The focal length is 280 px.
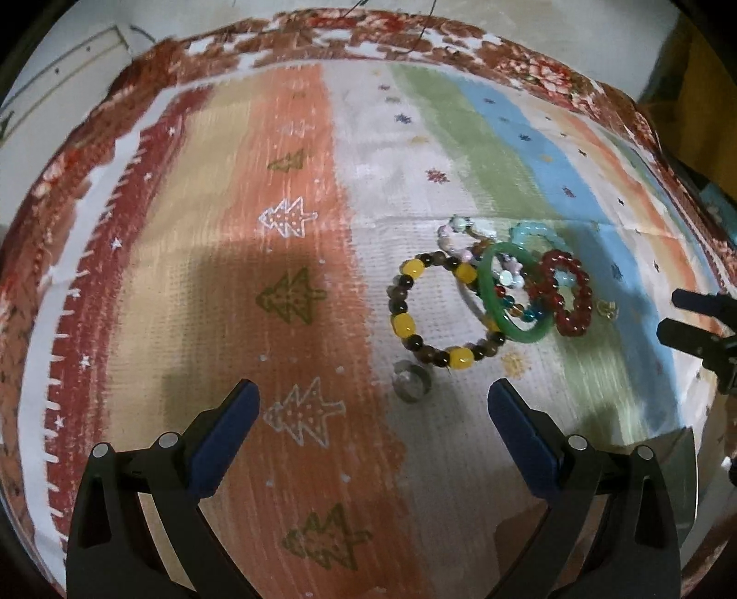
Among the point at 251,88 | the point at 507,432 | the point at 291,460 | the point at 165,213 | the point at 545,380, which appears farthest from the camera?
the point at 251,88

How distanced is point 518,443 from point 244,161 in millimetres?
286

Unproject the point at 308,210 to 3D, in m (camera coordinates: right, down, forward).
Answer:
(-0.048, -0.070, 0.200)

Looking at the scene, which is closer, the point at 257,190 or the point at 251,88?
the point at 257,190

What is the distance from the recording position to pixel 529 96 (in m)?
0.454

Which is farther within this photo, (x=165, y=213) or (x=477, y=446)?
(x=165, y=213)

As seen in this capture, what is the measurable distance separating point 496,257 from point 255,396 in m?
0.189

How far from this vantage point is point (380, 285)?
0.583 feet

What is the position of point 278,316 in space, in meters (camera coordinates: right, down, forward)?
(-0.055, 0.007, 0.160)

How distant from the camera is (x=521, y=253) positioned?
194mm

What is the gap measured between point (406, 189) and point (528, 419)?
200 mm

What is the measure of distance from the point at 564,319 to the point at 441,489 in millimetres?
143

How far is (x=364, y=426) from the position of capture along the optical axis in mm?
136

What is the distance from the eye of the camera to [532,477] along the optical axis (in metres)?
0.064

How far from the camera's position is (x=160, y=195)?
197 millimetres

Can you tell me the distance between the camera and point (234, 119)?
0.258m

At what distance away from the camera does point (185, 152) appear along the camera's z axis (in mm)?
226

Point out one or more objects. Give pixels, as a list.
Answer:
- pinkish-white bead strand [463,235]
- yellow-and-brown bead bracelet [430,308]
- multicoloured bead strand [517,306]
- silver ring [412,379]
